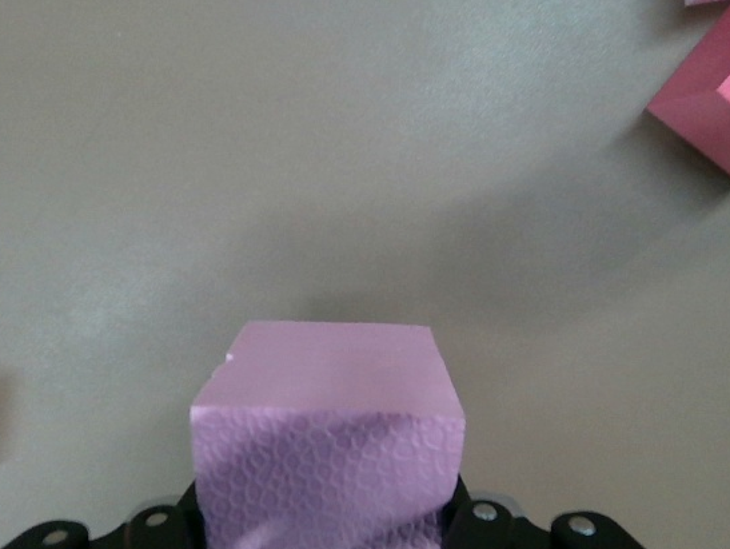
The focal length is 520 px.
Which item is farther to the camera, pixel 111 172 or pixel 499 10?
pixel 111 172

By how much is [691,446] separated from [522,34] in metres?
0.235

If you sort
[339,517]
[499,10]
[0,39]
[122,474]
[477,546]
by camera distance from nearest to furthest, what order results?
[477,546] → [339,517] → [499,10] → [0,39] → [122,474]

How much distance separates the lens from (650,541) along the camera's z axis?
292 millimetres

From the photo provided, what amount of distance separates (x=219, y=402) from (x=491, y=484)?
0.227 meters

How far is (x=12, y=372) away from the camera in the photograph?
1.019 feet

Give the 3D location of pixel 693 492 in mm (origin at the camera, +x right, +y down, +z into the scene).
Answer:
(182, 121, 283)

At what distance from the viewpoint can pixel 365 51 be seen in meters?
0.253

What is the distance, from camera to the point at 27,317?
302mm

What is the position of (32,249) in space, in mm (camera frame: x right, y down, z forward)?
(-190, -14, 293)

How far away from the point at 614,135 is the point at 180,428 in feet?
0.939

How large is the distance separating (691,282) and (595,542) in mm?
206

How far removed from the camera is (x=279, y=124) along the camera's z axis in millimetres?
265

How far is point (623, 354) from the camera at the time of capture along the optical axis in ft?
0.890

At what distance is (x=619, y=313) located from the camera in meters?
0.267

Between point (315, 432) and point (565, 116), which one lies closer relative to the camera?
point (315, 432)

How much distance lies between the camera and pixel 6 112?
0.912ft

